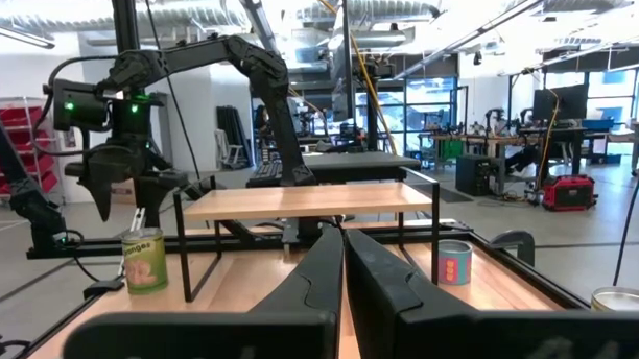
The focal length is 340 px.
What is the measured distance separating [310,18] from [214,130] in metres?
2.344

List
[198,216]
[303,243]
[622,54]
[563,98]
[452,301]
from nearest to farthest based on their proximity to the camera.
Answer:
[452,301] < [198,216] < [303,243] < [563,98] < [622,54]

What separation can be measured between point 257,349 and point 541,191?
5.308 m

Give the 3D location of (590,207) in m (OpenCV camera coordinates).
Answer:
(3.281, 0.336, 4.133)

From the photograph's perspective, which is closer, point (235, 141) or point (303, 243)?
point (303, 243)

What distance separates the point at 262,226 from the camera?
0.866m

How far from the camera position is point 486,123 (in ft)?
17.291

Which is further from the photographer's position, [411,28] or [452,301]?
[411,28]

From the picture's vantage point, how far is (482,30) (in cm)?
502.0

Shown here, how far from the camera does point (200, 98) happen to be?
216.91 inches

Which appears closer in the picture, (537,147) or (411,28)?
(537,147)

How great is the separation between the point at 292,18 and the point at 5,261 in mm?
4162

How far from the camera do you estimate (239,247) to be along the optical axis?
77.1 centimetres

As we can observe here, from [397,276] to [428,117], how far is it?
591.6 centimetres

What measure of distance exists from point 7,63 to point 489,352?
6.501 meters

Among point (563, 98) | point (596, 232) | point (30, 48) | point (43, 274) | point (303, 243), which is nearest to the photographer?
point (303, 243)

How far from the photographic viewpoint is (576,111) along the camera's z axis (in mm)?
4204

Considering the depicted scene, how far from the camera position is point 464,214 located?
407.3 cm

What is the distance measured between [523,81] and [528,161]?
4.689 feet

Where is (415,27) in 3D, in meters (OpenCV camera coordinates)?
(1.457, -2.320, 5.225)

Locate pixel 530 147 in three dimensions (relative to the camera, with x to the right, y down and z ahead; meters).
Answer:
(2.966, -0.445, 4.796)

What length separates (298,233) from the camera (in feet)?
2.595

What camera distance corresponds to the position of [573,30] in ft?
16.620
